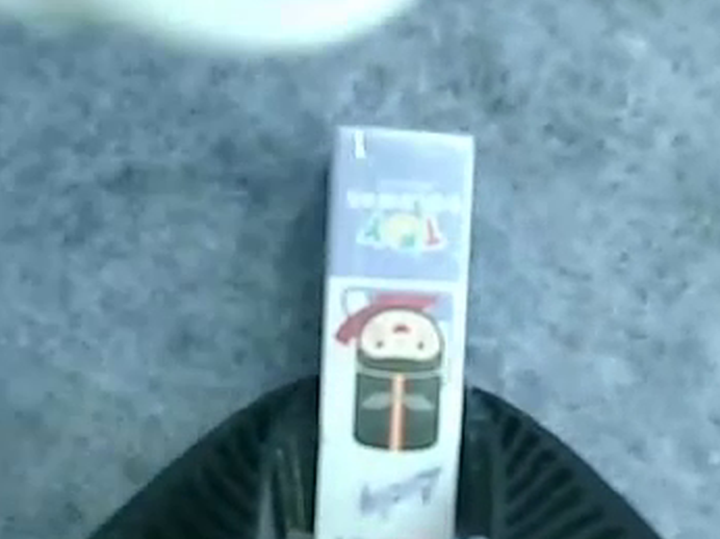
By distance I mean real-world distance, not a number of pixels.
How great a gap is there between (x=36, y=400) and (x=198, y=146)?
40mm

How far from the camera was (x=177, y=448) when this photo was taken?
0.13 metres

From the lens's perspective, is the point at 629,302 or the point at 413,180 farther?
the point at 629,302

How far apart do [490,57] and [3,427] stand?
0.265 ft

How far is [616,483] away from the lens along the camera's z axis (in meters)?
0.13

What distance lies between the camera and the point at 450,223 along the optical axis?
0.10 metres

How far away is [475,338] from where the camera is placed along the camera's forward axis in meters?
0.12

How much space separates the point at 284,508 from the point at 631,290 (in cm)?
5.2

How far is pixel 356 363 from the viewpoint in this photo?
10.6 cm

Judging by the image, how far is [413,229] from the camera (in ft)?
0.34

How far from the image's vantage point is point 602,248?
12.2 centimetres

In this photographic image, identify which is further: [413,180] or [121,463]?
[121,463]

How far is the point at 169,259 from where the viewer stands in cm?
12.5

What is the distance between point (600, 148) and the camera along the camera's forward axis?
120 millimetres

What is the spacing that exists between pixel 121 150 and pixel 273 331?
0.100 ft

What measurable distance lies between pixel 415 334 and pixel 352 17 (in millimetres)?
42

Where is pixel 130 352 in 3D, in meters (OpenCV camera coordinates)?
(-0.030, 0.011, 0.128)

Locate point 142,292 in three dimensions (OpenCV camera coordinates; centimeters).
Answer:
(-2.8, 0.3, 12.6)

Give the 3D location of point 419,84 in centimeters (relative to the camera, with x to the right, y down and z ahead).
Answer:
(0.8, -2.4, 11.9)
